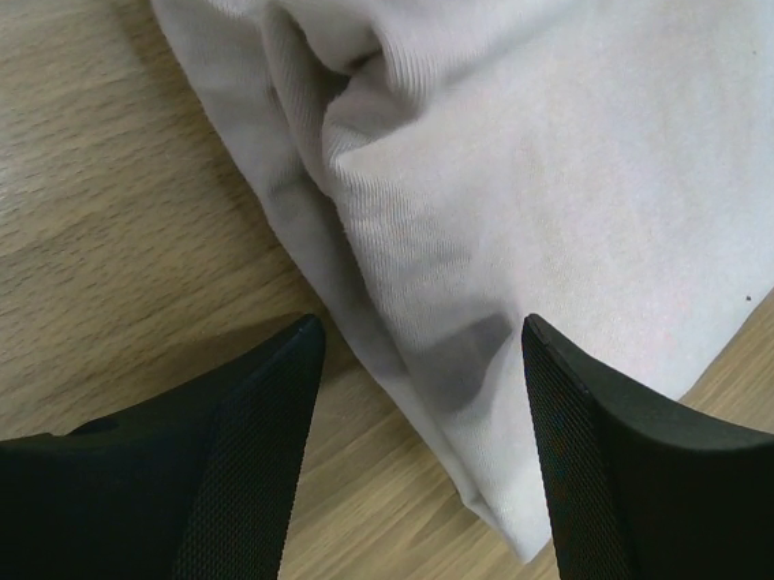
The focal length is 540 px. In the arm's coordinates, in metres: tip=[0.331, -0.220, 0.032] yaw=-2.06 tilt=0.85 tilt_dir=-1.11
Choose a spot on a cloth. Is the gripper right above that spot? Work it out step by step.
Cloth: at (583, 126)
Going straight down, the gripper lands at: (417, 326)
Offset right in the image ≈ 0.056 m
Offset up in the image ≈ 0.055 m
Image right, in the arm's axes = (cos(yaw), sin(yaw)) = (cos(-2.06), sin(-2.06)) = (-0.470, -0.883)
Image up, in the arm's axes = (-sin(yaw), cos(yaw)) = (0.883, -0.470)
Move = offset right × image right + offset up × image up = 0.056 × (-0.470, -0.883) + 0.055 × (0.883, -0.470) = (0.022, -0.075) m
Goal = tip + move = (0.331, -0.220) + (0.022, -0.075) = (0.353, -0.295) m
Distance to move = √(0.022² + (-0.075)²) = 0.078 m
Lined up (within 0.02 m)? 0.078 ≥ 0.02, so no
